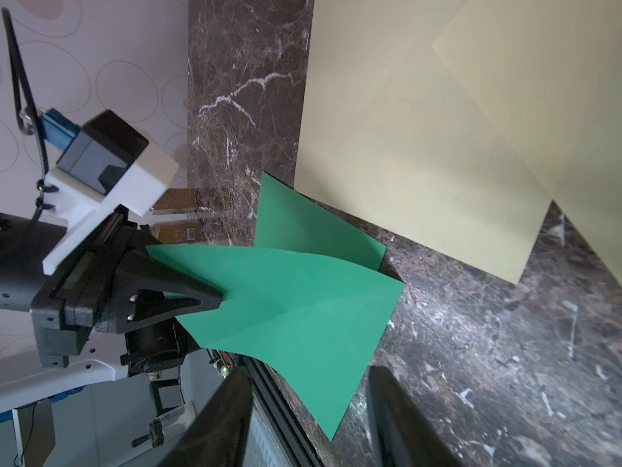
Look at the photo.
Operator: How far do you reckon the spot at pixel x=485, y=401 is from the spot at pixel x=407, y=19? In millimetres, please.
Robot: 219 millimetres
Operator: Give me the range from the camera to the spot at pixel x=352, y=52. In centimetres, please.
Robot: 19.9 centimetres
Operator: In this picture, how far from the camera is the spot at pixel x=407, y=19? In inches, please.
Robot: 6.5 inches
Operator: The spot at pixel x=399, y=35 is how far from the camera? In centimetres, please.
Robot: 17.0 centimetres
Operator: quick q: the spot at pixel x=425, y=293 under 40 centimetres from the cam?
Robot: yes
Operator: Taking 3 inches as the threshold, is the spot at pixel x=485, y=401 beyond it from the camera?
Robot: yes
